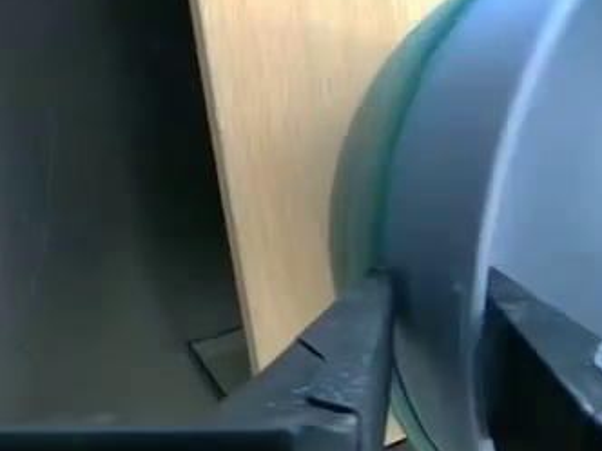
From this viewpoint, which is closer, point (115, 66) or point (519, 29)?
point (519, 29)

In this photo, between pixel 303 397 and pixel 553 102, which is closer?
pixel 303 397

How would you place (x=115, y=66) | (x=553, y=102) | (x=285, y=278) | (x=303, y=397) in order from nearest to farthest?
(x=303, y=397) → (x=553, y=102) → (x=285, y=278) → (x=115, y=66)

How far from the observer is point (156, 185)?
0.32m

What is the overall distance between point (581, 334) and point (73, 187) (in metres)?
0.28

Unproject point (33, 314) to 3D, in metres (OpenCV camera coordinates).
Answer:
(-0.126, 0.042, 0.307)

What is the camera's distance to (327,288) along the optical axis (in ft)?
0.65

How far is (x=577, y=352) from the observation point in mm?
68

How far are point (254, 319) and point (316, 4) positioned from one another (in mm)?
104

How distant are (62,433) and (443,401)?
7.0 centimetres

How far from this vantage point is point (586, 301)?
17.2 cm

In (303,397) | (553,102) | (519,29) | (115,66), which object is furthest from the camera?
(115,66)

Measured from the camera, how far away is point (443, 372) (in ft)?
0.31

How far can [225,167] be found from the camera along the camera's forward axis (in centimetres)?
18.6

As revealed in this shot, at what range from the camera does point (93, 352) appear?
317mm

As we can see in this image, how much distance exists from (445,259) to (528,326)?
0.02 metres

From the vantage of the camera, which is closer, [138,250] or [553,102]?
[553,102]

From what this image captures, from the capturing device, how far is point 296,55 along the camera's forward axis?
191 millimetres

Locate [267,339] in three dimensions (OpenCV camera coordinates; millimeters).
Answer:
(-10, 36, 194)

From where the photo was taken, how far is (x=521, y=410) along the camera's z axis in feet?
0.25

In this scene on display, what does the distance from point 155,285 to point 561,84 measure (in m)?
0.23

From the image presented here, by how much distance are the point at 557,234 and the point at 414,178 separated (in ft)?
0.32

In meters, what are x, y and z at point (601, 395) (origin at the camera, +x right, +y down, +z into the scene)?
(0.031, 0.018, 0.058)
